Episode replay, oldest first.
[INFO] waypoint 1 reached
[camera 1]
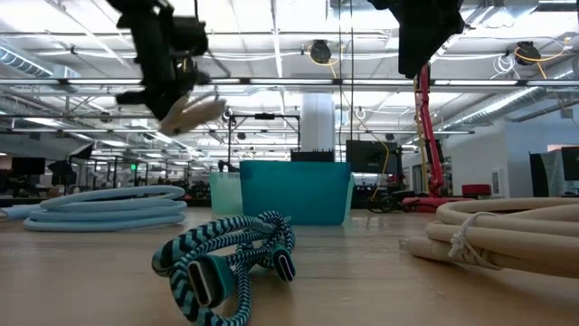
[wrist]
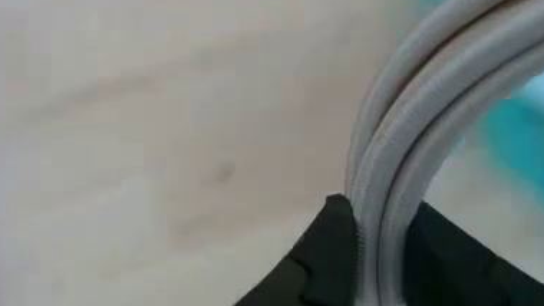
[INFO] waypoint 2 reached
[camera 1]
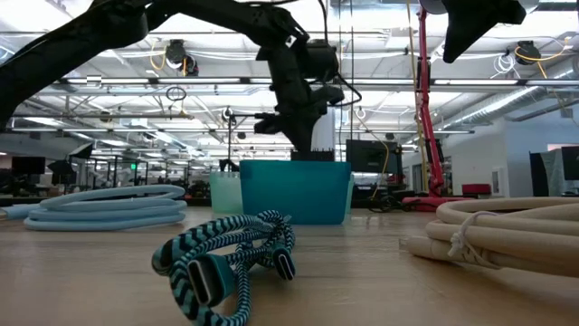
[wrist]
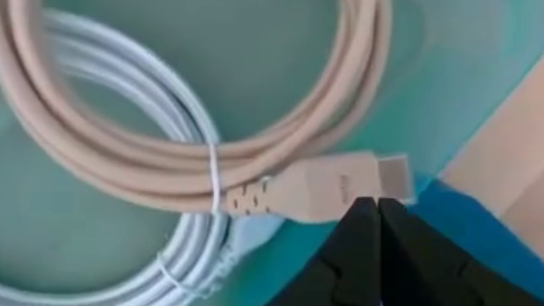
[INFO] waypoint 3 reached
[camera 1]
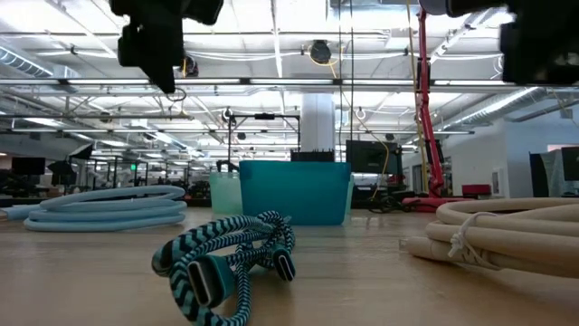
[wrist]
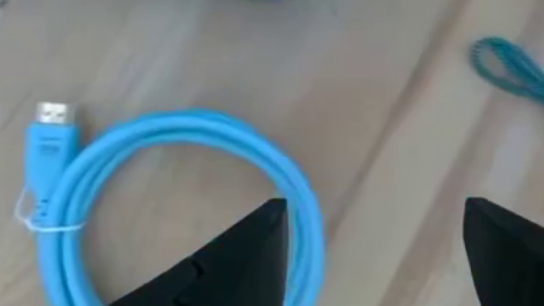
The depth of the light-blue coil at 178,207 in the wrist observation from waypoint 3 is 10 inches.
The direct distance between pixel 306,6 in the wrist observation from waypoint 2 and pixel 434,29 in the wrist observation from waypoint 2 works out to 2 inches.
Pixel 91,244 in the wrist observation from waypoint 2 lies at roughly 8 inches from the camera.
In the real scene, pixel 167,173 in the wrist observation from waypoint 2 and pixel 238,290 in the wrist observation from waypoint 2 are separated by 3 inches, point to point.
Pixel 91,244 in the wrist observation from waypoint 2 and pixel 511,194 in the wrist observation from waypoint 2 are 8 inches apart.
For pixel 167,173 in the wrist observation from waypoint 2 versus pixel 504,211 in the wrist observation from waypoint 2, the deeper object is pixel 504,211 in the wrist observation from waypoint 2.
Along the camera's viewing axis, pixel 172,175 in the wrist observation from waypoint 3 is 10 inches out.
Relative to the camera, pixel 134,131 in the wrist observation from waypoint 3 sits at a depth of 8 inches.
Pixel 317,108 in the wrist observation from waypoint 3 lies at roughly 10 inches from the camera.
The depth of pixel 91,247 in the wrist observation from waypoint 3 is 9 inches.
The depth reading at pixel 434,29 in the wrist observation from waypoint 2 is 8 inches.
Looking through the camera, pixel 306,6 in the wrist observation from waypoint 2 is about 7 inches away.
